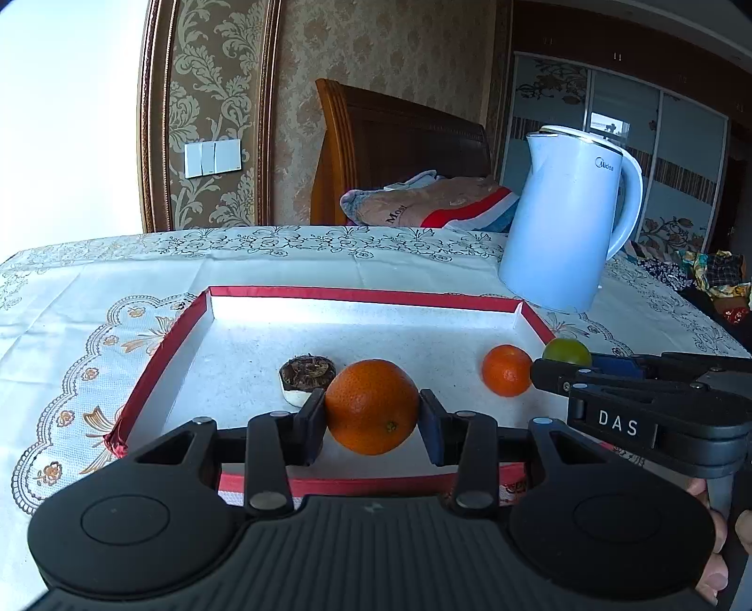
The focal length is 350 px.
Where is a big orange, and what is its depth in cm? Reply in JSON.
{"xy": [371, 406], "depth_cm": 12.9}
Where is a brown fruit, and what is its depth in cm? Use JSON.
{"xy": [307, 378], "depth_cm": 23.1}
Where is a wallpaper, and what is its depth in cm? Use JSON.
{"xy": [211, 84], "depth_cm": 69.3}
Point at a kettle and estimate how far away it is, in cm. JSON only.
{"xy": [571, 221], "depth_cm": 37.3}
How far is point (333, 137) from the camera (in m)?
1.080
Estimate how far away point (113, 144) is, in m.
0.574
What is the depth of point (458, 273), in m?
0.474
